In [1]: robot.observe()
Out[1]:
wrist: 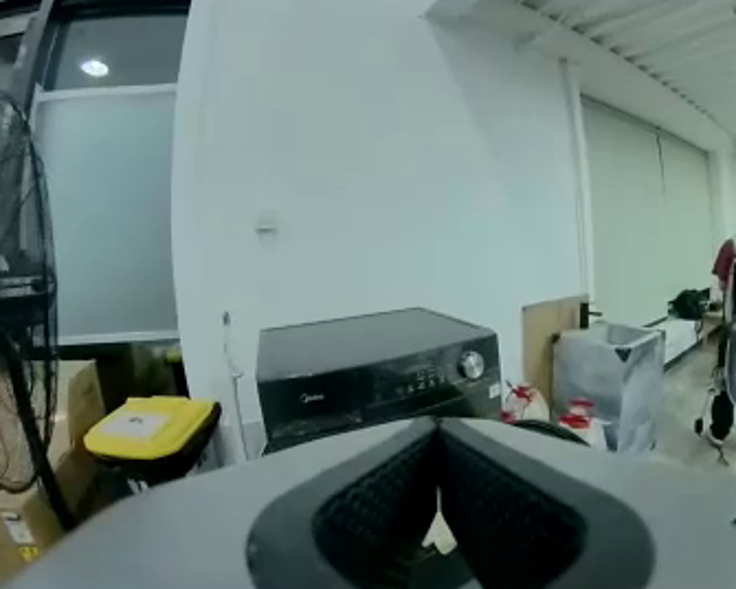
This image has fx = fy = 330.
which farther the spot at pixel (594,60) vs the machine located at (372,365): The spot at pixel (594,60)
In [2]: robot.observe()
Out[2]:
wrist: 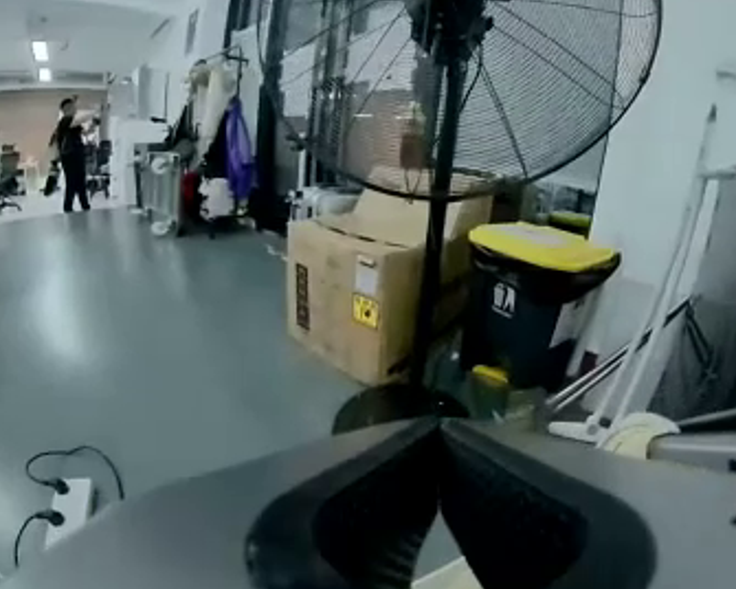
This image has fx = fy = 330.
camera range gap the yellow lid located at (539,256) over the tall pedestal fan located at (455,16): 1.2 feet
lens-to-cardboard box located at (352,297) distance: 3.4 feet
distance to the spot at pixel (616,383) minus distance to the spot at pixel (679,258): 0.6 feet
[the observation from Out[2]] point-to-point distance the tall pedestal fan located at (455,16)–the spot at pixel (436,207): 1.2 feet
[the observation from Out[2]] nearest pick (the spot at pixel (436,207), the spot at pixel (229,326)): The spot at pixel (436,207)
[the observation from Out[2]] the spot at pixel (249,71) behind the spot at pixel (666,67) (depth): 6.2 feet
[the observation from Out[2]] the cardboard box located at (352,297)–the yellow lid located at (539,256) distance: 1.9 feet
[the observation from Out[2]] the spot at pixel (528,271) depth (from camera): 2.8 feet
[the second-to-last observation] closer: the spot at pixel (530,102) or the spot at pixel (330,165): The spot at pixel (330,165)
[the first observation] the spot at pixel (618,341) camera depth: 5.6 feet
